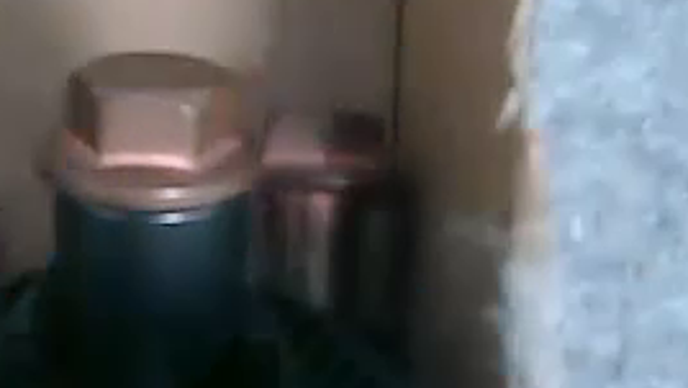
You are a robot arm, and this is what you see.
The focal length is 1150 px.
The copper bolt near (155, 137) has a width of 1.8 cm.
